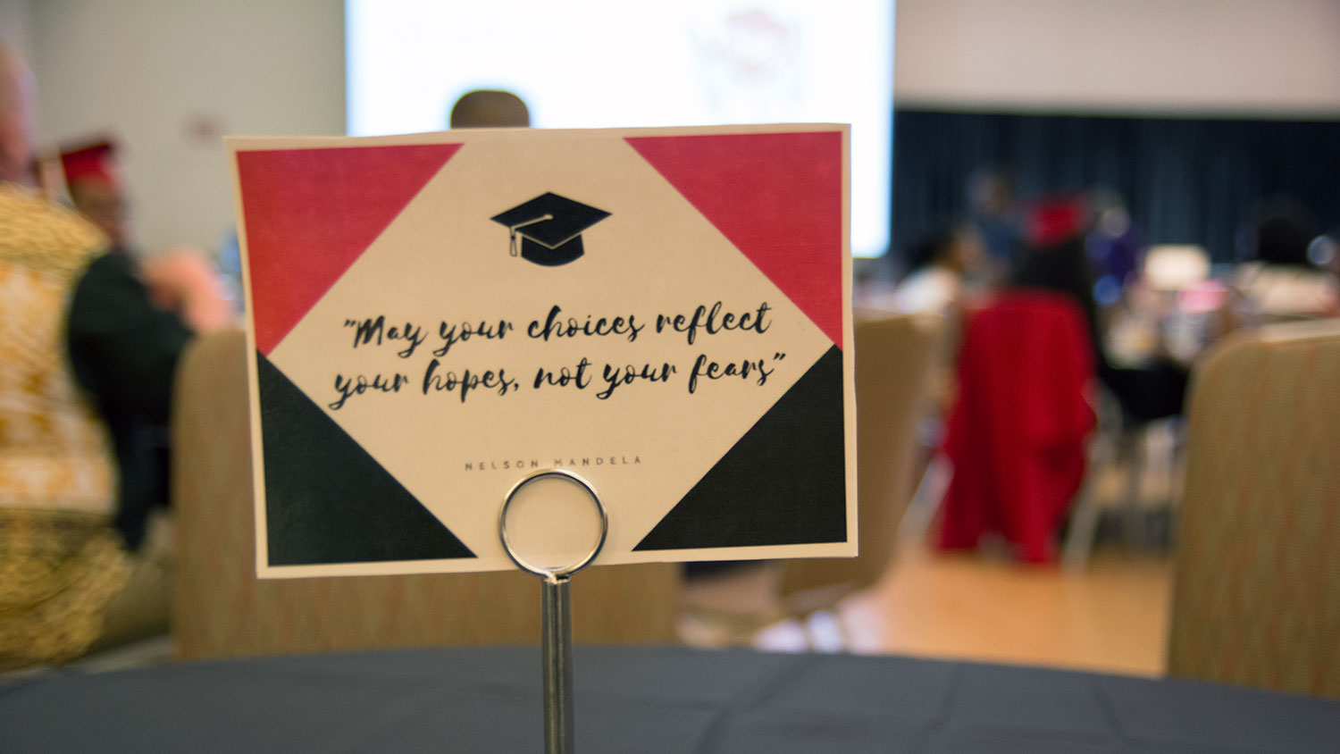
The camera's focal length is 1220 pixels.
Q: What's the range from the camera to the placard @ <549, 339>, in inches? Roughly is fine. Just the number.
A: 14
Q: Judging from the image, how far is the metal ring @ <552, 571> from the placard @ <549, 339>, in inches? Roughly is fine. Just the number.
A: 3
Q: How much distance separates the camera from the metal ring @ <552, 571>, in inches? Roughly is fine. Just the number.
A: 14
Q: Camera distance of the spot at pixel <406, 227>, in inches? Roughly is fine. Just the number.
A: 14
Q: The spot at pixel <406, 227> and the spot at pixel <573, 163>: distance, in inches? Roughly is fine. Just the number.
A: 2
